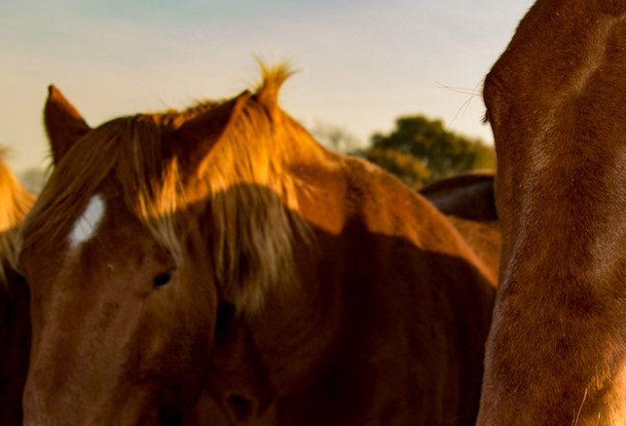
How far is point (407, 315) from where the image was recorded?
139 inches

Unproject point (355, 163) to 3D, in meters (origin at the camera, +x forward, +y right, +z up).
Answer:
(4.01, 0.20, 0.23)

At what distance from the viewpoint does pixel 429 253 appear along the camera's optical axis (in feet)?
12.6

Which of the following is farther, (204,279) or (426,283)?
(426,283)

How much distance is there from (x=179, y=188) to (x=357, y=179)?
3.30 ft

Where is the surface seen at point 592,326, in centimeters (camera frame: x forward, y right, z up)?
(152, 50, -20)

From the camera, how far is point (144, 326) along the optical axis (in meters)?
2.89

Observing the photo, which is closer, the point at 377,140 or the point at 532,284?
the point at 532,284

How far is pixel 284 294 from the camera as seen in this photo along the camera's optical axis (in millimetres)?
3290

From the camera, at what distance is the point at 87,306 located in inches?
110

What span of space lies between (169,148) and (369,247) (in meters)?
0.94

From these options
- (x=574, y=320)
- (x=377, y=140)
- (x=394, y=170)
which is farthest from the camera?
(x=377, y=140)

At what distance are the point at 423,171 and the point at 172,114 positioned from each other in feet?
50.5

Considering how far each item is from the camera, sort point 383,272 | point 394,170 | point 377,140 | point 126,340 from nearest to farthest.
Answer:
point 126,340 < point 383,272 < point 394,170 < point 377,140

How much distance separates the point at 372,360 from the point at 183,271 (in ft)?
2.80

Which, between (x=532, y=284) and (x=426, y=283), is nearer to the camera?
(x=532, y=284)

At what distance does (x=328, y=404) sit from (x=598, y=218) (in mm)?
1956

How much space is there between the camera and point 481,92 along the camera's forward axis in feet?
6.53

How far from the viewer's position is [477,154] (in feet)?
74.0

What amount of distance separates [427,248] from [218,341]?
3.53 ft

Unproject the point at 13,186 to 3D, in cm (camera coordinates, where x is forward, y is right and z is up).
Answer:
(426, -144, 13)

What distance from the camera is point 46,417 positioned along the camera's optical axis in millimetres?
2741

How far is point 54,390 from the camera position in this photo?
2.76 m
